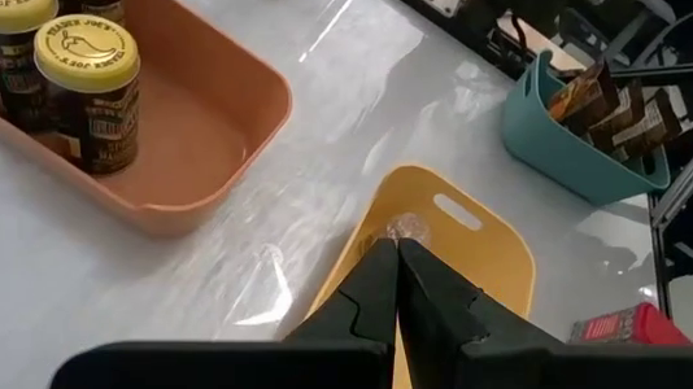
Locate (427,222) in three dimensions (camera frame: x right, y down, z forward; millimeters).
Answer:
(71, 24, 368)

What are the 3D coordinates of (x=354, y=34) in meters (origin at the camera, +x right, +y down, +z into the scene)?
(0.011, -0.196, 0.511)

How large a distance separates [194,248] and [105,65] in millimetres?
141

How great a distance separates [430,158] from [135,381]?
0.444 m

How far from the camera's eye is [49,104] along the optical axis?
9.95 inches

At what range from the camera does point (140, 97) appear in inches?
13.84

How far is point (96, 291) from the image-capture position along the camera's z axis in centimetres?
27.9

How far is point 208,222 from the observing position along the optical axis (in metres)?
0.330

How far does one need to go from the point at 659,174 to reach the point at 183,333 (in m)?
0.558

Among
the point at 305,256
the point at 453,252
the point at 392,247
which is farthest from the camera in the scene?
the point at 453,252

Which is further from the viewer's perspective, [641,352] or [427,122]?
[427,122]

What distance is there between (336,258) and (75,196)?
0.652 ft

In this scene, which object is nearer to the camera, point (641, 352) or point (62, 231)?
point (641, 352)

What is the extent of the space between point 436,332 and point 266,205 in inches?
11.80

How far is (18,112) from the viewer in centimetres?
28.1

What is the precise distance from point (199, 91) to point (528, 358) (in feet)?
1.196

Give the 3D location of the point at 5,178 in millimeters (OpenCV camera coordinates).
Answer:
(-229, -11, 288)

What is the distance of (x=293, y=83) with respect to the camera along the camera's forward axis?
43.4 centimetres

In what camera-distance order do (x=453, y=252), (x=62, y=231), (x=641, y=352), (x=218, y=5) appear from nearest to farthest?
(x=641, y=352) → (x=62, y=231) → (x=453, y=252) → (x=218, y=5)

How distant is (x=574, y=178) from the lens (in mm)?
508

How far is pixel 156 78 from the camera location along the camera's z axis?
0.362 metres

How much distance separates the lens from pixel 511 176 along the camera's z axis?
504 millimetres

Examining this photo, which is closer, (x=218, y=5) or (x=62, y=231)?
(x=62, y=231)
